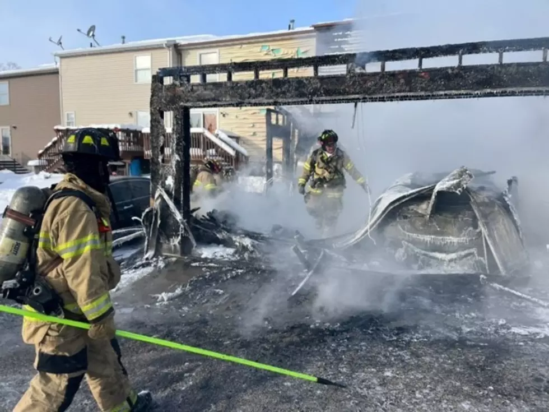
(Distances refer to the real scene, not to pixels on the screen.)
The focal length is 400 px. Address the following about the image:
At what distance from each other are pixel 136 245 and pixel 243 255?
2.10 meters

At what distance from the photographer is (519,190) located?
876 centimetres

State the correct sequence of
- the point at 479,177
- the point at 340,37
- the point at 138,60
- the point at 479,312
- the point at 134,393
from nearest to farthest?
the point at 134,393, the point at 479,312, the point at 479,177, the point at 340,37, the point at 138,60

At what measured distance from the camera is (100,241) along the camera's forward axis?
2.31 m

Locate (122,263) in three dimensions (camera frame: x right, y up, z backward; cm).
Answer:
(-215, -82, -572)

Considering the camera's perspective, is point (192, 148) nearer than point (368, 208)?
No

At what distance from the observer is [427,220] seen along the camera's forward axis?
193 inches

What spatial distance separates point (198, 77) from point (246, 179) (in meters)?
3.76

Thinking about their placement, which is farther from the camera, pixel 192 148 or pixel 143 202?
pixel 192 148

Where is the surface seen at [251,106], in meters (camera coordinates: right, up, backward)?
(-0.29, 1.26, -5.10)

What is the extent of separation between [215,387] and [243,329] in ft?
3.00

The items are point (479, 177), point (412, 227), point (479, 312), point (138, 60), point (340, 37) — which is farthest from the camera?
point (138, 60)

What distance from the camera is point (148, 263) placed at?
220 inches

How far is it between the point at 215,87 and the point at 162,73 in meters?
0.86

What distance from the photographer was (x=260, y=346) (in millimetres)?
3410

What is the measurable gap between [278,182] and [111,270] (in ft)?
34.0

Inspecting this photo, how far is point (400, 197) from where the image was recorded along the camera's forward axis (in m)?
5.04

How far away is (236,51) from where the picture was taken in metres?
18.9

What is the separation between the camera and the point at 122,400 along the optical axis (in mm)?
2484

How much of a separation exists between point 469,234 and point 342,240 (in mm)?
1579

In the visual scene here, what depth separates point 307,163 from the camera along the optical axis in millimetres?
6551

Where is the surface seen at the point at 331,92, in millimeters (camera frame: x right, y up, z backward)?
(657, 1302, -4633)

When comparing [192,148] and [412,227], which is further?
[192,148]
